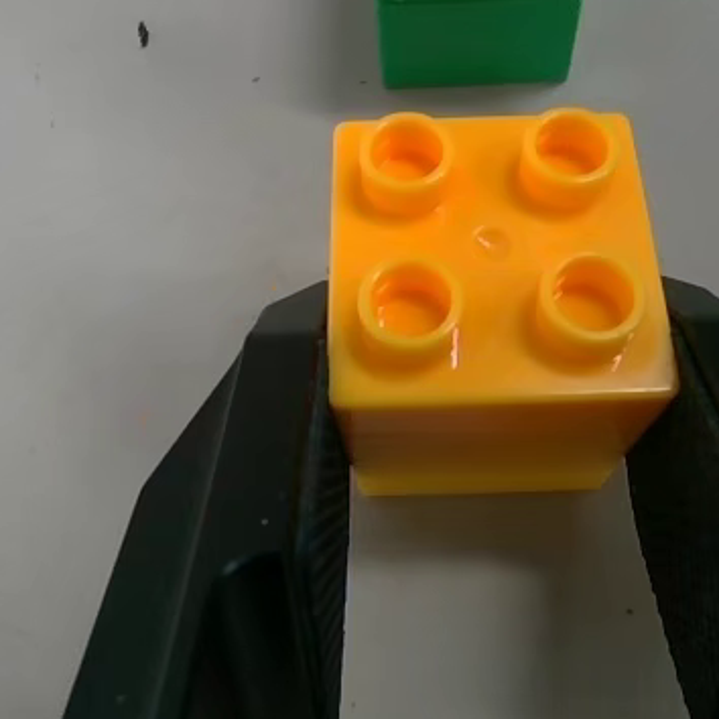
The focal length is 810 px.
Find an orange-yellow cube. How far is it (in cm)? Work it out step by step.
Position in the image: (502, 344)
Edges: (330, 306), (663, 297)
Size in the image = √((663 - 330)² + (306 - 297)²) = 333 px
True size ≈ 3.2 cm
Depth = focal length × true size / size in the image = 810 × 3.2 / 333 = 7.8 cm
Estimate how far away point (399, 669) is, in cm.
8.7
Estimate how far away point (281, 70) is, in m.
0.14
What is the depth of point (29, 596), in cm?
9.5
